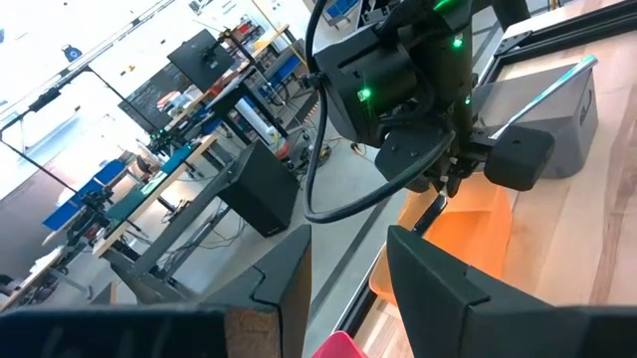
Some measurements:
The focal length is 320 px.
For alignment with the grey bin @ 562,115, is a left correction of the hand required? No
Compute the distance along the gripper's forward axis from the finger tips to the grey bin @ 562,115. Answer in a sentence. The remaining forward travel before the fingers are even with the grey bin @ 562,115 is 28.9 centimeters.
